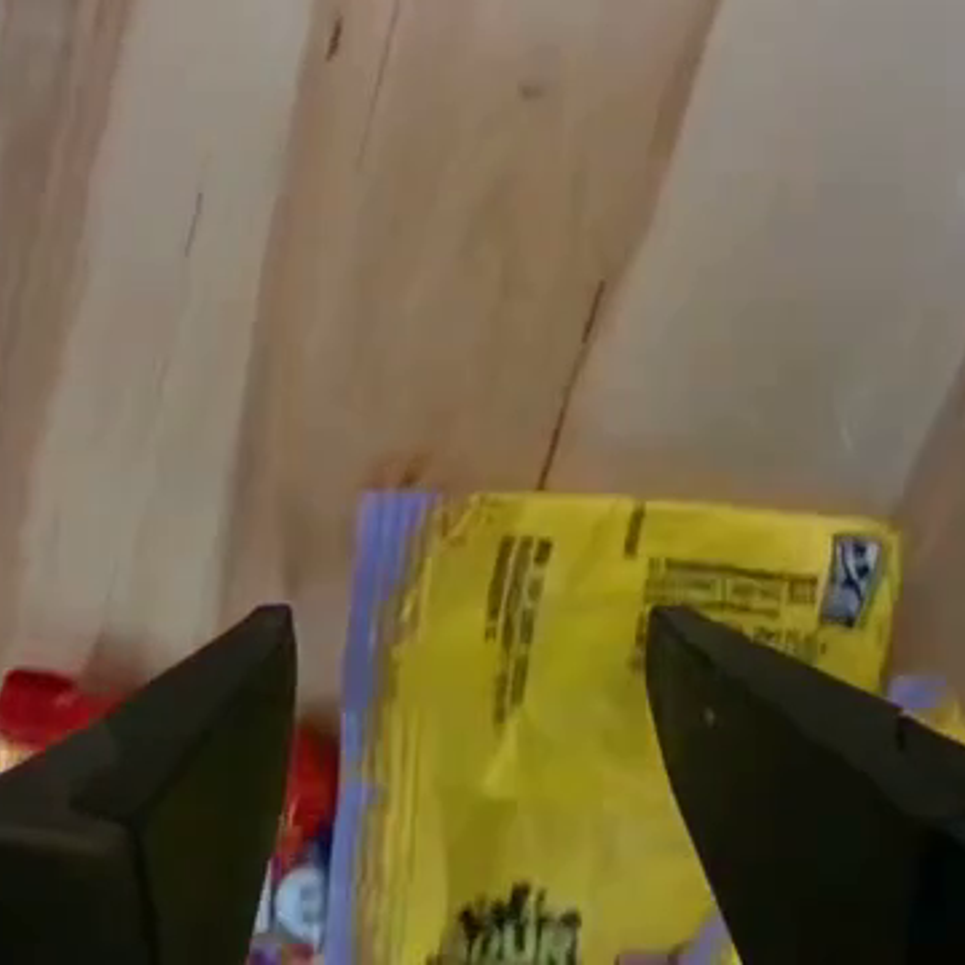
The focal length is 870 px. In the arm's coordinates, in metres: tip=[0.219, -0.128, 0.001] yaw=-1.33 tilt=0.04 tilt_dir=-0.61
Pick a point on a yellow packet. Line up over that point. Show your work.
Yellow packet: pixel (604, 700)
Spot straight below the gripper: (474, 631)
Error right in the picture ≈ 0.017 m
Error up in the picture ≈ -0.009 m
Picture right, in the arm's axes = (cos(yaw), sin(yaw)) = (cos(-1.33), sin(-1.33)) = (0.238, -0.971)
Picture up, in the arm's axes = (-sin(yaw), cos(yaw)) = (0.971, 0.238)
Move = error right × picture right + error up × picture up = 0.017 × (0.238, -0.971) + (-0.009) × (0.971, 0.238) = (-0.005, -0.019) m
New position = tip + move = (0.219, -0.128) + (-0.005, -0.019) = (0.214, -0.147) m
Length of the move = √((-0.005)² + (-0.019)²) = 0.01965 m
Lined up before the move (within 0.02 m)? 0.01965 < 0.02, so yes
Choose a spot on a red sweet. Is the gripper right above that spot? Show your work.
Red sweet: pixel (44, 709)
Spot straight below the gripper: (474, 631)
Error right in the picture ≈ -0.059 m
Error up in the picture ≈ -0.014 m
Picture right, in the arm's axes = (cos(yaw), sin(yaw)) = (cos(-1.33), sin(-1.33)) = (0.238, -0.971)
Picture up, in the arm's axes = (-sin(yaw), cos(yaw)) = (0.971, 0.238)
Move = error right × picture right + error up × picture up = -0.059 × (0.238, -0.971) + (-0.014) × (0.971, 0.238) = (-0.028, 0.054) m
New position = tip + move = (0.219, -0.128) + (-0.028, 0.054) = (0.191, -0.074) m
Length of the move = √((-0.028)² + 0.054²) = 0.061 m
Lined up (within 0.02 m)? 0.061 ≥ 0.02, so no
